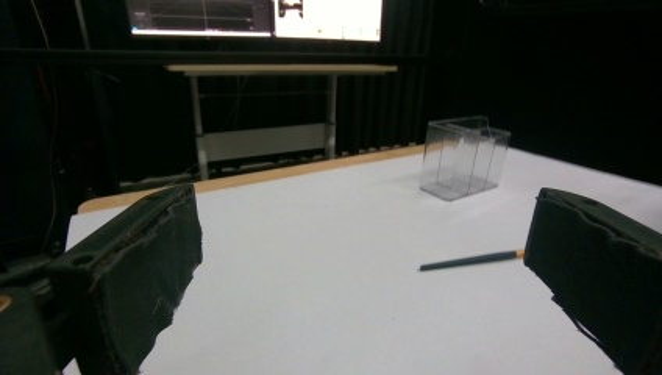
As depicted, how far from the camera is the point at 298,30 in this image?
1739 millimetres

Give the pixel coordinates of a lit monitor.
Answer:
[258, 16]

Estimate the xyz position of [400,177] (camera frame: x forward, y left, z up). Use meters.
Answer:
(0.571, -0.116, 0.018)

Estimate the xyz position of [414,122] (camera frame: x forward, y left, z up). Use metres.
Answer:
(3.019, -0.742, 0.583)

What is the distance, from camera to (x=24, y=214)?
1223mm

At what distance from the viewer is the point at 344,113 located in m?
2.682

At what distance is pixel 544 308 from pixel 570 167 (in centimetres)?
48.3

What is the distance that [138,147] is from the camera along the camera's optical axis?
2004mm

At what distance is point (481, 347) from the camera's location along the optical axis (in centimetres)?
24.4

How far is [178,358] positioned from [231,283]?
0.081 meters

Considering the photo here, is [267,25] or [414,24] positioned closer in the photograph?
[267,25]

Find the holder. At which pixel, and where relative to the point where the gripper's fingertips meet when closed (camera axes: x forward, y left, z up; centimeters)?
[466,158], offset (35.7, -17.8, 4.8)

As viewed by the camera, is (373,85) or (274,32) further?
(373,85)

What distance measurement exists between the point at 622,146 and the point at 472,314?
119.2 centimetres

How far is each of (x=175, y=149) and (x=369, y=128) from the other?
1.506 meters

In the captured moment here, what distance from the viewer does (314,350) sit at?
0.777ft

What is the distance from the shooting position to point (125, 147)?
1.974 m

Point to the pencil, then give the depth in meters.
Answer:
(469,260), 0.340 meters

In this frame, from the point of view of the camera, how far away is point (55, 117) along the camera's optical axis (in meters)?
1.551

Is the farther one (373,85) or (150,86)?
(373,85)
